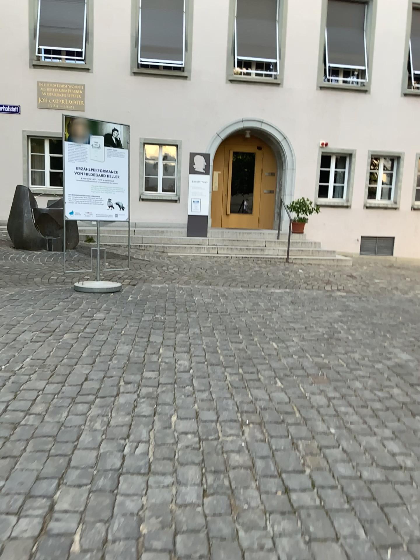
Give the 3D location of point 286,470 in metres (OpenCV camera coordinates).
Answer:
(0.37, 0.94, 2.22)

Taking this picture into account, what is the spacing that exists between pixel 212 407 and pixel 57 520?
4.06ft

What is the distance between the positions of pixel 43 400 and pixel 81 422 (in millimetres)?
375

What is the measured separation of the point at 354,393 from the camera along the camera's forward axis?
129 inches

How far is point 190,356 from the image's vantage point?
146 inches

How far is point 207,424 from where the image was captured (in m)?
2.61

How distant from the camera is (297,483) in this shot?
213 cm

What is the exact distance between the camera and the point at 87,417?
101 inches

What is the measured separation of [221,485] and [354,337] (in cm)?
316

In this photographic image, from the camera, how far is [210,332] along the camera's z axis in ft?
14.6

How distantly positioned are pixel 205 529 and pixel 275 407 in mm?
1238

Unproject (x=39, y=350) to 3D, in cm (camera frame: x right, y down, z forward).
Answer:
(-131, 59, 359)

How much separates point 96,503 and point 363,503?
114 centimetres

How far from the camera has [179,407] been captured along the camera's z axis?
9.16ft

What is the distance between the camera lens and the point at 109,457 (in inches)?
86.3

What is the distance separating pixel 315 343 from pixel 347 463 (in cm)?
215

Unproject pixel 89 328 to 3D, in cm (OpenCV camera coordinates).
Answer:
(-109, 49, 423)

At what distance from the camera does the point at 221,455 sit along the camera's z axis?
231cm
